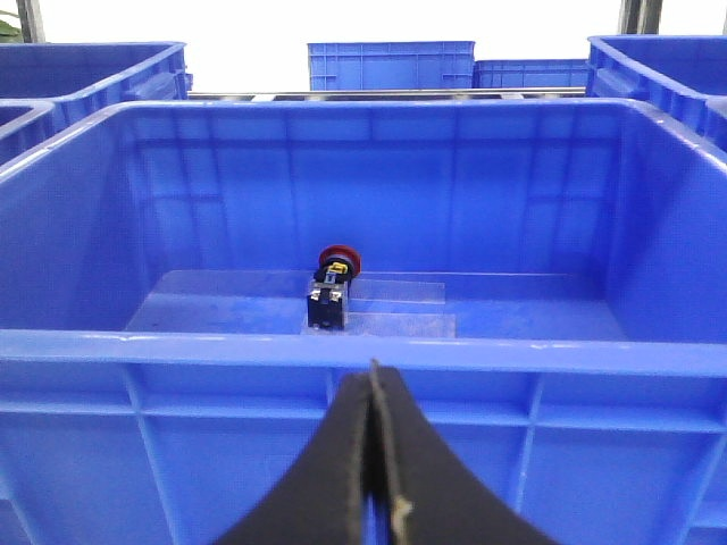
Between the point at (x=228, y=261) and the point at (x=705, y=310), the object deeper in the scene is the point at (x=228, y=261).
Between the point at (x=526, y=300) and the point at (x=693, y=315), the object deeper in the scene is the point at (x=526, y=300).
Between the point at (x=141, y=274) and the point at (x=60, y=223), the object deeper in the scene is the point at (x=141, y=274).
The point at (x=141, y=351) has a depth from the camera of 185 mm.
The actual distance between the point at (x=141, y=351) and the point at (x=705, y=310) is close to 309 mm.
